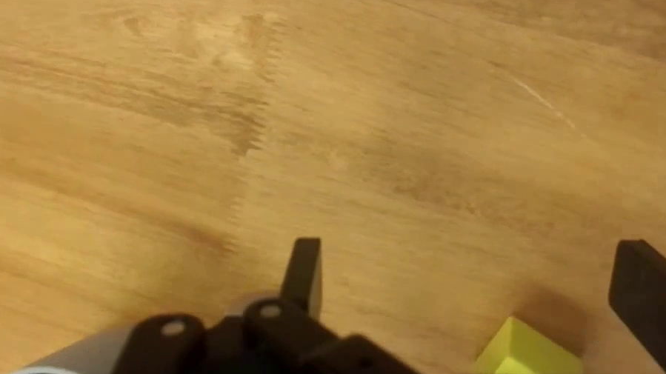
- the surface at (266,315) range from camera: 11.3 cm
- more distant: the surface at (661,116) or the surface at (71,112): The surface at (71,112)
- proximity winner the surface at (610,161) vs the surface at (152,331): The surface at (152,331)
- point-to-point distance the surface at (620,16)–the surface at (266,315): 16.7 cm
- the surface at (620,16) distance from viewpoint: 19.2 cm
